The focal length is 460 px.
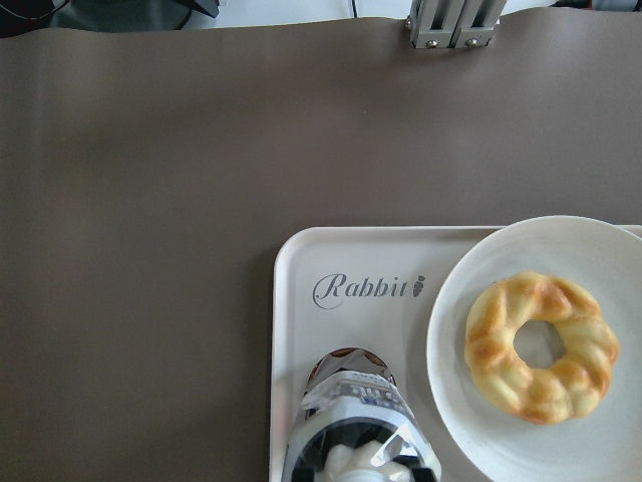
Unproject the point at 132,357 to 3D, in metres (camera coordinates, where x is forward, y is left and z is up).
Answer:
(0.366, 0.150, -0.093)

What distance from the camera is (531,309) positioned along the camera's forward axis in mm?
329

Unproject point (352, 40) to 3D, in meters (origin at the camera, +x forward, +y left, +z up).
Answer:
(0.408, -0.027, 0.175)

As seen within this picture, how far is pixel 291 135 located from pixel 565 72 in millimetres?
238

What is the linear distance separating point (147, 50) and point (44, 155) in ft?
0.423

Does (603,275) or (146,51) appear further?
(146,51)

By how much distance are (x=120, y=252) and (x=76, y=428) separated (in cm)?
14.0

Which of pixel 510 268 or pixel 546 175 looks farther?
pixel 546 175

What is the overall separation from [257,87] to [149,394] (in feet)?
0.878

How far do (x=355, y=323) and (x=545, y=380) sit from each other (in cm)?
13.8

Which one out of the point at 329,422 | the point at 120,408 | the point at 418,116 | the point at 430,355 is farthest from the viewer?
the point at 418,116

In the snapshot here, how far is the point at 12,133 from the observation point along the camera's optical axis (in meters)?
0.408

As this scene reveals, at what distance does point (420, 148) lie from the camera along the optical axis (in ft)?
1.269

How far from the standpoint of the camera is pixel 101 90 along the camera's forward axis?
411 mm

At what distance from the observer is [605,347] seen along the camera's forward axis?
31.9cm

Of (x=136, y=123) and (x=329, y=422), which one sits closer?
(x=329, y=422)

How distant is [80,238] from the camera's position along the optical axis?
38.7cm

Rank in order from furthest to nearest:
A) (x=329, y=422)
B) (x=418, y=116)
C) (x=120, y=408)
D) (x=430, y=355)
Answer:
(x=418, y=116)
(x=120, y=408)
(x=430, y=355)
(x=329, y=422)

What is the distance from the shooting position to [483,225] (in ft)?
1.218

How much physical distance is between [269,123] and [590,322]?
291 millimetres

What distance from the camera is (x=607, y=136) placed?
38.1 centimetres

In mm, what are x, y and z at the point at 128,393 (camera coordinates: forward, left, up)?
(361, 151, -120)

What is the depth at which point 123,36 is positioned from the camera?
1.381ft
